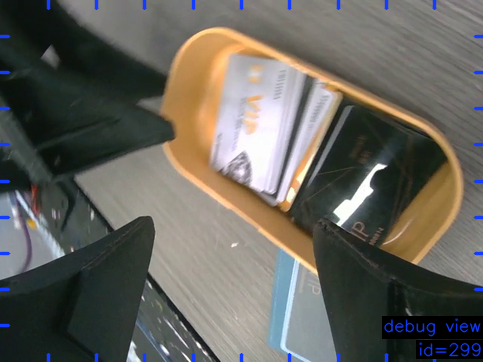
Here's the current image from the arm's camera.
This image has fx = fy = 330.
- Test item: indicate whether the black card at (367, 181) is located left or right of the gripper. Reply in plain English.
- Right, judging by the image.
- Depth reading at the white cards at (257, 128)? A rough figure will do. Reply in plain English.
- It's about 22cm away.
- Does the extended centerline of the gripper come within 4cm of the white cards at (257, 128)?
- yes
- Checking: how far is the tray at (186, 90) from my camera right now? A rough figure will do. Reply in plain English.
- Its depth is about 24cm.
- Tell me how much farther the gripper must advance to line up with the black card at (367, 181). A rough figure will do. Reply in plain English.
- 4cm ahead.
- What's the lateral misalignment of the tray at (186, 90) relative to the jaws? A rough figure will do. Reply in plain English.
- Roughly 3cm left.
